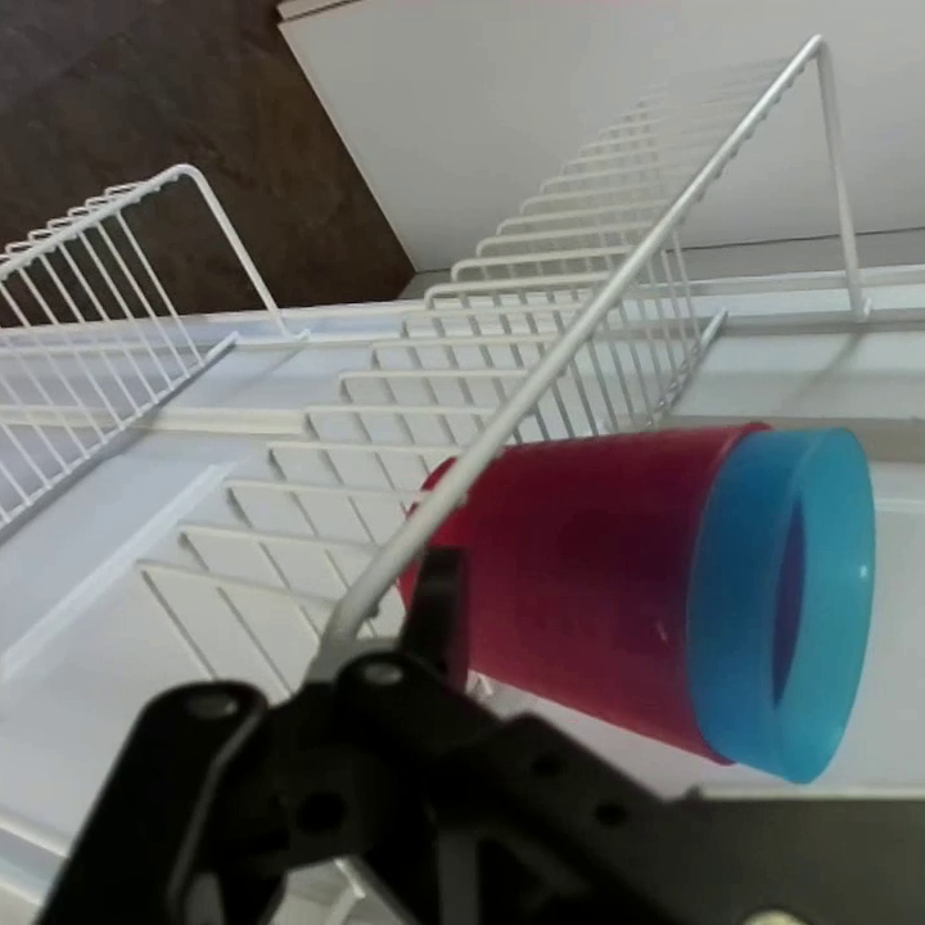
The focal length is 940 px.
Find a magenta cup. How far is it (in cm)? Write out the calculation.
Position in the image: (582, 580)
Opposite edges: (639, 733), (661, 431)
Size in pixels = sqrt((661 - 639)^2 + (733 - 431)^2) = 303 px
Actual size: about 6.5 cm
Depth = focal length * actual size / size in pixels = 940 * 6.5 / 303 = 20.2 cm
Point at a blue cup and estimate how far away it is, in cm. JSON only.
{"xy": [738, 617], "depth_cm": 17.8}
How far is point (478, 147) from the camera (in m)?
1.086
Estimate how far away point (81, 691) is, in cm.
36.0
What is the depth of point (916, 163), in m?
0.893
